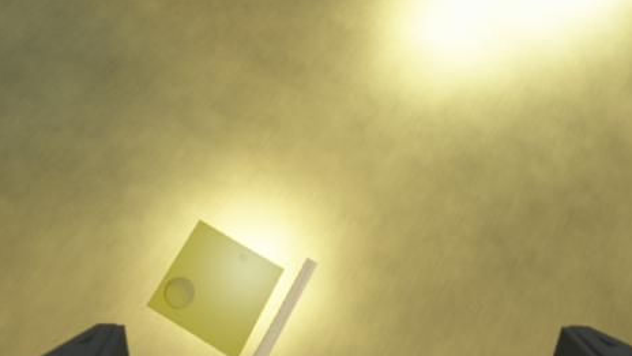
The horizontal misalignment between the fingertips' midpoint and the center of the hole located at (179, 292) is 0.08 meters.
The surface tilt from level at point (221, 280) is 0 deg.
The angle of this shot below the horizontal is 75 deg.
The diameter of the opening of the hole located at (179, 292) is 0.02 meters.
